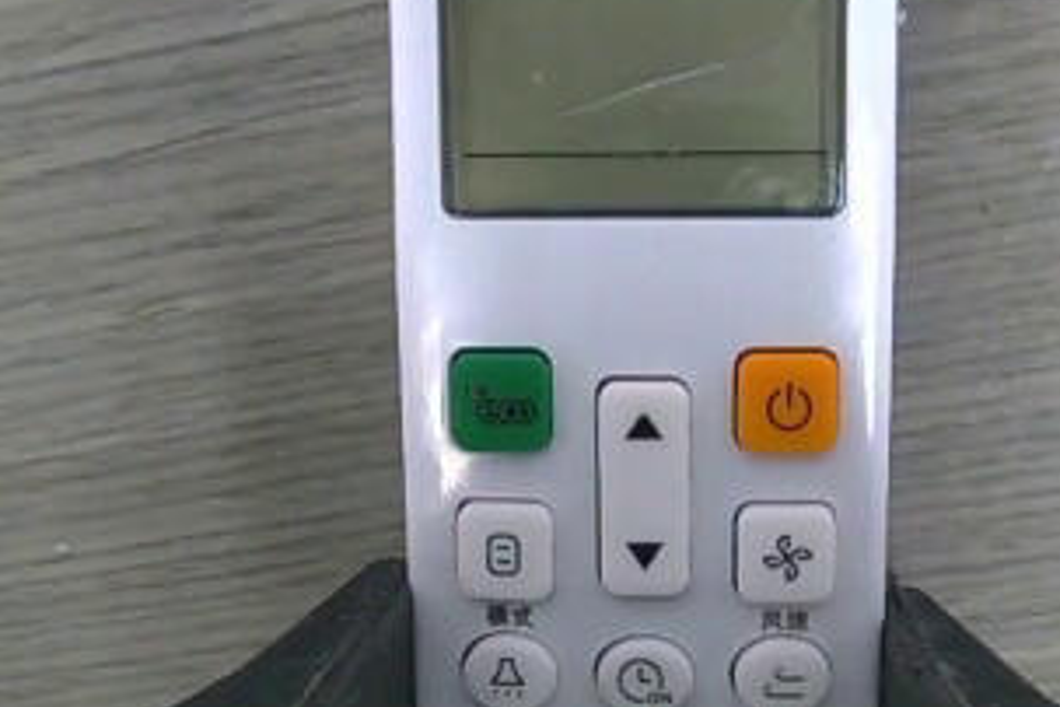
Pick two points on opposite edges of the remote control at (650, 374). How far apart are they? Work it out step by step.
Real size ≈ 4.4 cm
Opposite edges: (404, 374), (886, 374)
Size in the image = 886 - 404 = 482 px
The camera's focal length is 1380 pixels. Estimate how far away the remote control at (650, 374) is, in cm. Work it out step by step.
Depth = focal length · real size / size in the image = 1380 · 4.4 / 482 = 12.6 cm
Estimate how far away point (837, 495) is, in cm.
12.7
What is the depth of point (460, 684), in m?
0.132
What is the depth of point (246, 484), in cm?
15.1
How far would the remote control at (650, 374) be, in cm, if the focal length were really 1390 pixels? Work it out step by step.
Depth = focal length · real size / size in the image = 1390 · 4.4 / 482 = 12.7 cm
